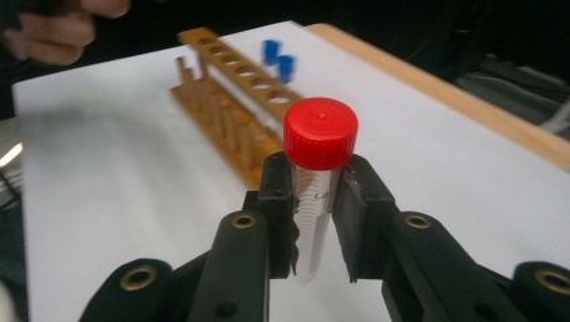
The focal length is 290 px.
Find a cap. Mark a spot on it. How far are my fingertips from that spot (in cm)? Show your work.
Where the fingertips would meet: at (307, 182), depth ≈ 11.2 cm
Cap: at (321, 121), depth ≈ 6.7 cm
Ahead = object depth − fingertip depth = 6.7 − 11.2 = -4.5 cm
Right of the fingertips ≈ 0.0 cm
Down from the fingertips ≈ -1.7 cm
Distance = √(ahead² + right² + down²) = √((-4.5)² + 0.0² + (-1.7)²) = 4.8 cm
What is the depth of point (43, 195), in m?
0.29
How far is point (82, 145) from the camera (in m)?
0.34
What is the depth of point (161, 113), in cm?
38.9
